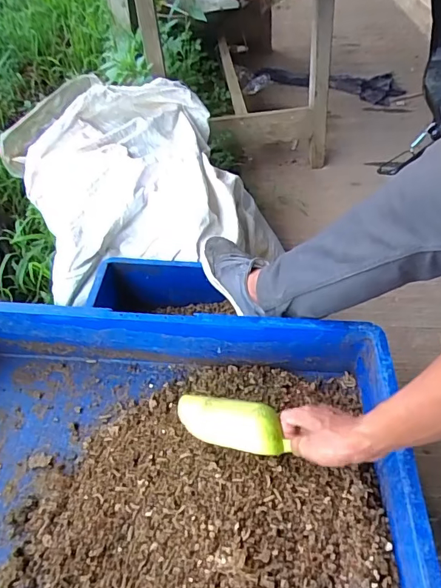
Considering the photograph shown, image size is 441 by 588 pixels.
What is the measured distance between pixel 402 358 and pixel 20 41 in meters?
1.836

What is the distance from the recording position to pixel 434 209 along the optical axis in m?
0.456

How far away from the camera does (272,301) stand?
724 mm

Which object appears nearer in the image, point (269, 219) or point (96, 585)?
point (96, 585)

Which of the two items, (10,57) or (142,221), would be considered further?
(10,57)

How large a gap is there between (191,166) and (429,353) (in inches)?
26.42

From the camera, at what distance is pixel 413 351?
1002 mm

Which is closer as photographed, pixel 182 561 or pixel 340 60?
pixel 182 561

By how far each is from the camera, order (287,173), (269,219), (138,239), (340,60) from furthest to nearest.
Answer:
(340,60) → (287,173) → (269,219) → (138,239)

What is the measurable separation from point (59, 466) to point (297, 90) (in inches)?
73.54

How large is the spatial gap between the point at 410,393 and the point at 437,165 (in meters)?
0.222

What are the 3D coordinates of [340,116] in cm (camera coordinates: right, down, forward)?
(46.1, -68.5, 176.0)

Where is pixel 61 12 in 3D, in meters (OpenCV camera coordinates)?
(-0.714, -1.267, 2.060)

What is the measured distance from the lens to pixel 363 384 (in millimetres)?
702

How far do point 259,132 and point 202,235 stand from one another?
1.960 feet

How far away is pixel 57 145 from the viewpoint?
1013 mm

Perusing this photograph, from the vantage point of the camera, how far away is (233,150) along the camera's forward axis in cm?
143.9

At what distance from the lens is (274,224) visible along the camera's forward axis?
4.288ft

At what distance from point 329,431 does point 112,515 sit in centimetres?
29.2

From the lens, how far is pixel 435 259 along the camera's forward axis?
1.604ft

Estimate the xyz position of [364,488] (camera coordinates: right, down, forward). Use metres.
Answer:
(0.181, 0.246, 0.574)

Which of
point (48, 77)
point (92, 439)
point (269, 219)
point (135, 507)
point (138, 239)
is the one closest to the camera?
point (135, 507)

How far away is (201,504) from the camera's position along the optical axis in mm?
564
